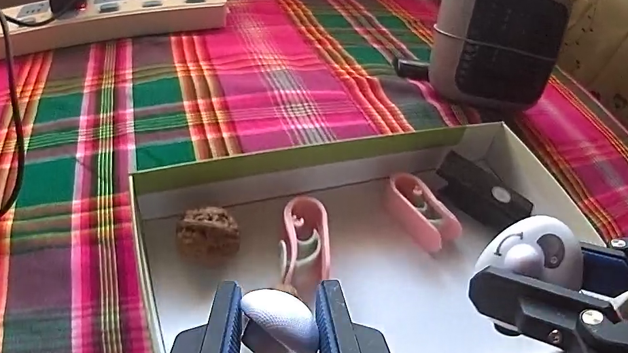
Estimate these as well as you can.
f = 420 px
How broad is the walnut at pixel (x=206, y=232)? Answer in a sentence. To fit around the walnut at pixel (x=206, y=232), the fingers should spread 0.029 metres.
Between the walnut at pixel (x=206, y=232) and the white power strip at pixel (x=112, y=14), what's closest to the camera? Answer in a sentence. Of the walnut at pixel (x=206, y=232) and the white power strip at pixel (x=112, y=14), nearest the camera position is the walnut.
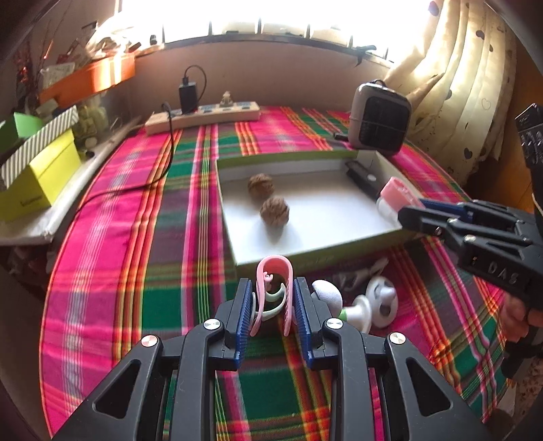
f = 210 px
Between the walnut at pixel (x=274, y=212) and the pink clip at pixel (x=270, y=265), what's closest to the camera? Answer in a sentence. Of the walnut at pixel (x=274, y=212) and the pink clip at pixel (x=270, y=265), nearest the camera position is the pink clip.
